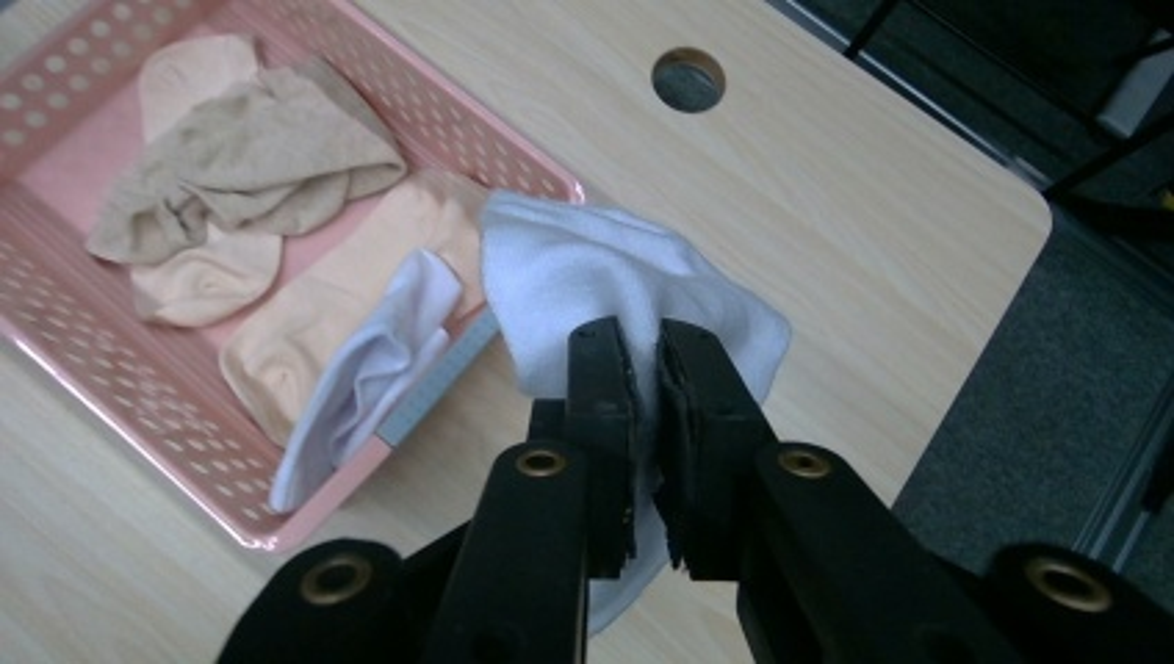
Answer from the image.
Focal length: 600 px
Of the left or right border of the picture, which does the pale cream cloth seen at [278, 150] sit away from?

right

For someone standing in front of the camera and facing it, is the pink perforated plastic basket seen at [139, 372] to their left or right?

right

